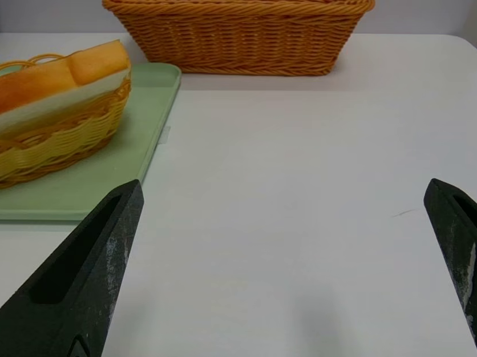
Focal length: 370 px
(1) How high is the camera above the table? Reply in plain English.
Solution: The lens's height over the table is 18.7 cm.
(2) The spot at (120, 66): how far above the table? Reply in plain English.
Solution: Relative to the table, the height of the spot at (120, 66) is 8.5 cm.
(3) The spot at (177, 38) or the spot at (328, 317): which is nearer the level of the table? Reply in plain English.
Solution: The one that's lower is the spot at (328, 317).
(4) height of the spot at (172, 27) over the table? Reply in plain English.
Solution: Relative to the table, the height of the spot at (172, 27) is 6.2 cm.
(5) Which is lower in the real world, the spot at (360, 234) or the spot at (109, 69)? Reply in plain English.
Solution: The one that's lower is the spot at (360, 234).
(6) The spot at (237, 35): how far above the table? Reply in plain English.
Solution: The spot at (237, 35) is 5.2 cm above the table.
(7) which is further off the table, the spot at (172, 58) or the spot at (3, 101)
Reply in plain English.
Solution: The one that's higher is the spot at (3, 101).
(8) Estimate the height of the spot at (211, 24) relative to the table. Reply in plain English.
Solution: Relative to the table, the height of the spot at (211, 24) is 6.6 cm.
